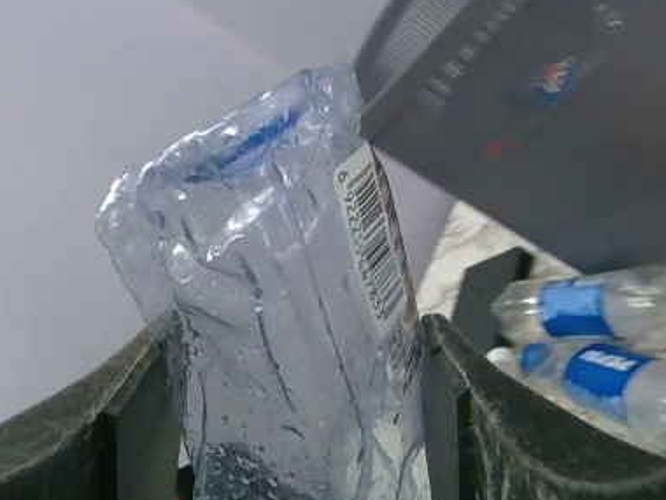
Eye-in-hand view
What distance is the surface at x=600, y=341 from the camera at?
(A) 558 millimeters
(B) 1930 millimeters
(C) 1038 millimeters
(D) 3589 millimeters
A
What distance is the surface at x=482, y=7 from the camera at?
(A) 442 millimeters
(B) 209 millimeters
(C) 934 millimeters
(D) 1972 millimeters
A
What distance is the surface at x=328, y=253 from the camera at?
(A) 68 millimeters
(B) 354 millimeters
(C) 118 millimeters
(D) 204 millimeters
C
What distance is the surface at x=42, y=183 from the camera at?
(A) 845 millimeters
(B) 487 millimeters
A
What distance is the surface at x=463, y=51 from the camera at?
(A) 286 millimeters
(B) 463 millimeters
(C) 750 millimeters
B
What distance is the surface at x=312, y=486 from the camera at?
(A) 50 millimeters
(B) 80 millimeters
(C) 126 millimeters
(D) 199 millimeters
C
